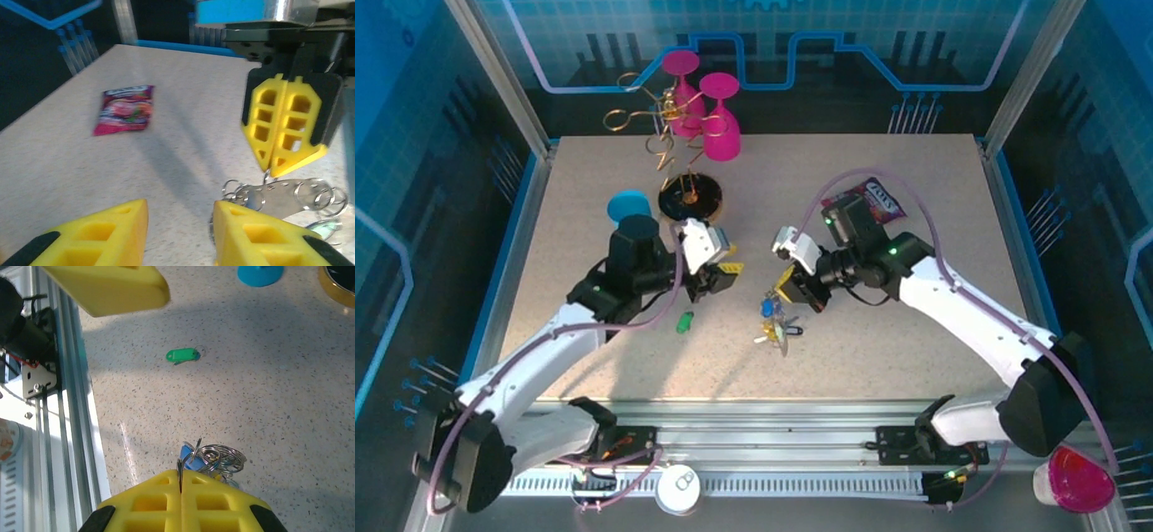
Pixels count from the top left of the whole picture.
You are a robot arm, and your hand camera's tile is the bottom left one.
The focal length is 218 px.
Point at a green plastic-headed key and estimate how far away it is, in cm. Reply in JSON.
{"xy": [182, 354], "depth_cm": 33.6}
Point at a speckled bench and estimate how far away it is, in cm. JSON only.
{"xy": [277, 388], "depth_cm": 29.0}
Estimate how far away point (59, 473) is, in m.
0.316
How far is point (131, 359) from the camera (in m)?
0.361
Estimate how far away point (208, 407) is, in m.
0.302
